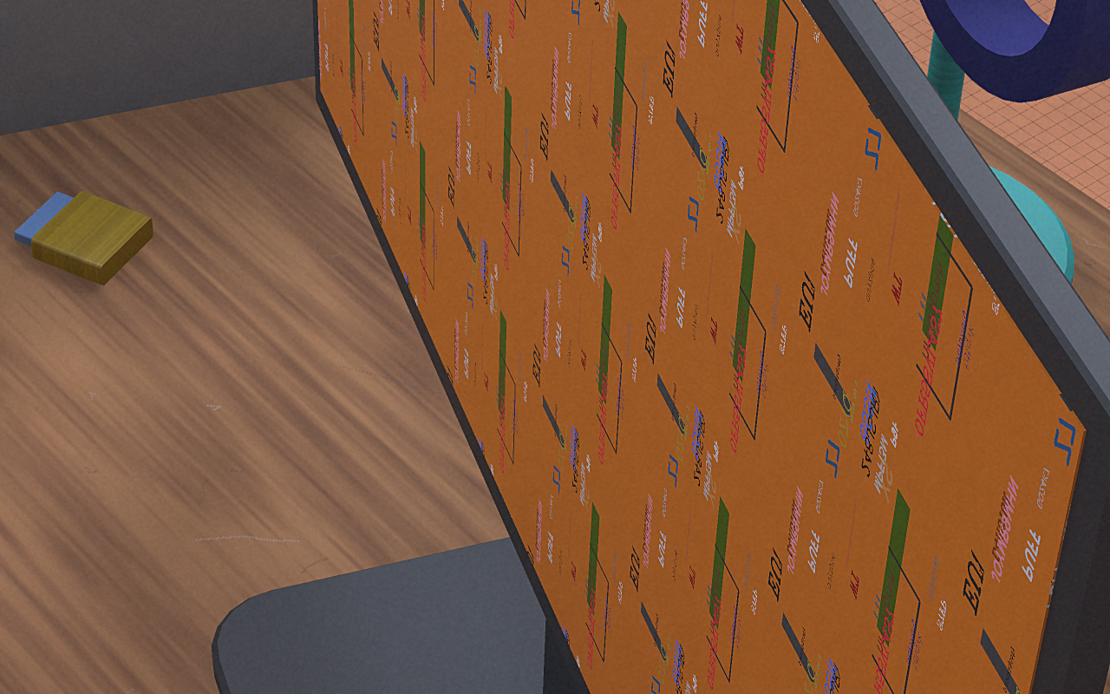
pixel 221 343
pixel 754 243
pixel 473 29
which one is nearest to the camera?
pixel 754 243

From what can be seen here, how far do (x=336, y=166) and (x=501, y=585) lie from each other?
23.5 cm

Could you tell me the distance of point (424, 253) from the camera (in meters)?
0.89

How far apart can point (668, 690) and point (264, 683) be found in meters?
0.23

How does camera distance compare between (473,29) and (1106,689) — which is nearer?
(473,29)

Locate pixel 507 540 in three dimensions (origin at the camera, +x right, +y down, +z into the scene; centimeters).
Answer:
(-1.6, 6.4, 96.8)

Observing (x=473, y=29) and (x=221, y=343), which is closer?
(x=473, y=29)

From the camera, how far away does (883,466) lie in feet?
1.80

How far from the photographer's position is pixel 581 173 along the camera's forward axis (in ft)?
2.32

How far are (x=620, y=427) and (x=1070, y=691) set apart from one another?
24.0 cm

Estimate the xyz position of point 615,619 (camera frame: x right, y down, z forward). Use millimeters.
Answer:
(16, 71, 759)

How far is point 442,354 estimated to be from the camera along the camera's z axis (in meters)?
0.89

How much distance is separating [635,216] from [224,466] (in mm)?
365

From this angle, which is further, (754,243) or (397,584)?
(397,584)

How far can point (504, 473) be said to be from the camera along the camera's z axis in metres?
0.85

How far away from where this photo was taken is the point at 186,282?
1074mm

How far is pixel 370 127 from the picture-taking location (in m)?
0.93

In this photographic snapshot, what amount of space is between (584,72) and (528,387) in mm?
135

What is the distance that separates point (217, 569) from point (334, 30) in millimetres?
181

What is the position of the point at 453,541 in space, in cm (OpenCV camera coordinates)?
(-3.4, 6.5, 98.1)

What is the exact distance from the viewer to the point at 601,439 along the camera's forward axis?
73.7 cm

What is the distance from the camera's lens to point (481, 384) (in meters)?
0.85

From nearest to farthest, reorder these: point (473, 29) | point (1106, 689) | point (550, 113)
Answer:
point (550, 113), point (473, 29), point (1106, 689)
